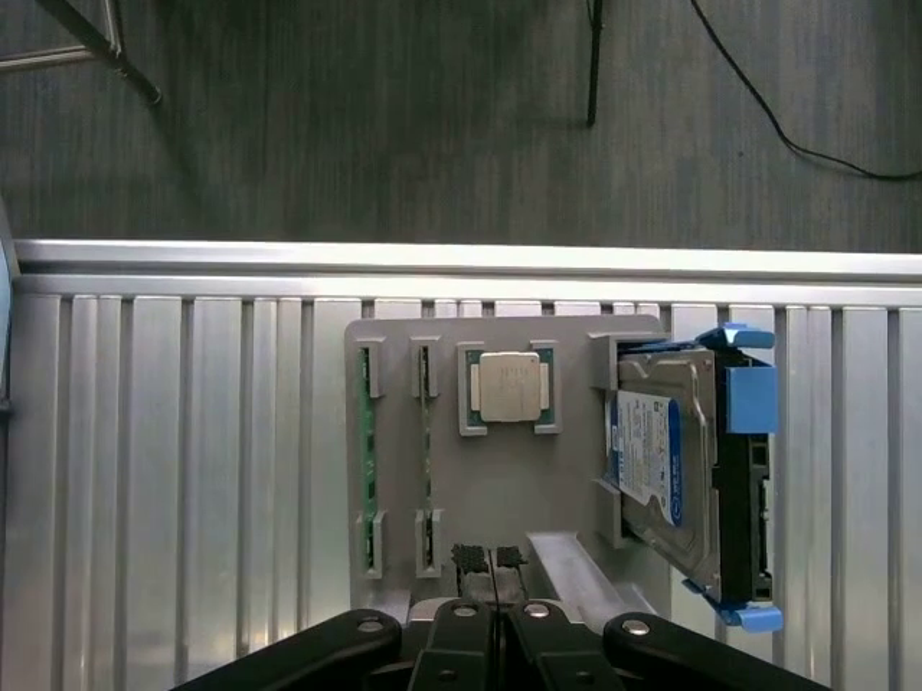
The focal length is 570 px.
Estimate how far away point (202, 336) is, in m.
0.372
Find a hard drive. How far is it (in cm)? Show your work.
Position in the image: (689, 467)
Opposite edges: (689, 579), (691, 348)
Size in the image = √((691 - 689)² + (579 - 348)²) = 231 px
Actual size ≈ 10.1 cm
Distance = focal length · actual size / size in the image = 570 · 10.1 / 231 = 24.9 cm
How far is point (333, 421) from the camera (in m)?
0.372
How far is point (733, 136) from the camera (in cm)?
126.5
